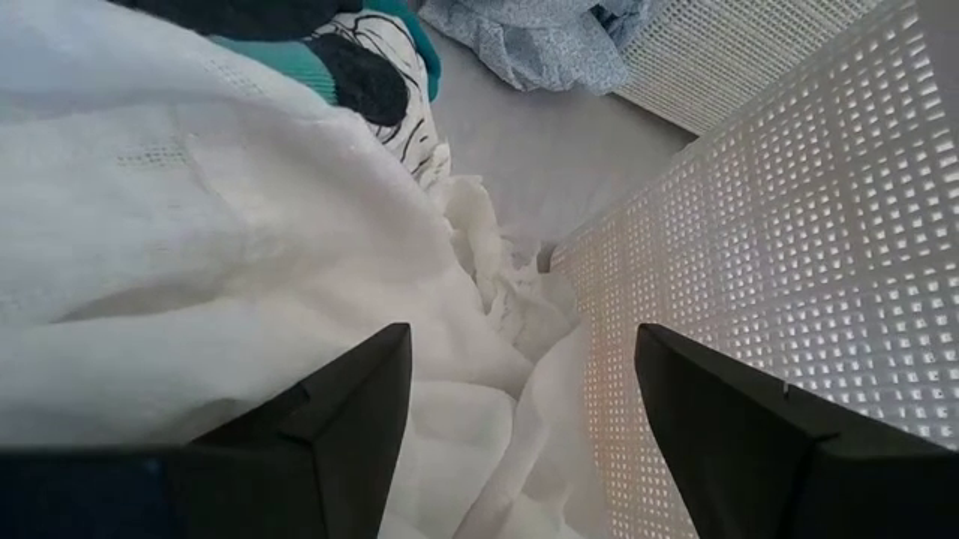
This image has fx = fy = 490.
Suppose a robot must pull the soft white fabric garment located at (225, 234), not push it, so it lines up with the image centre. Which side of the soft white fabric garment located at (225, 234) should the gripper hold, right or left?
right
Suppose I mirror this picture across its vertical axis. Would the soft white fabric garment located at (225, 234) then appear on the left or right?
right
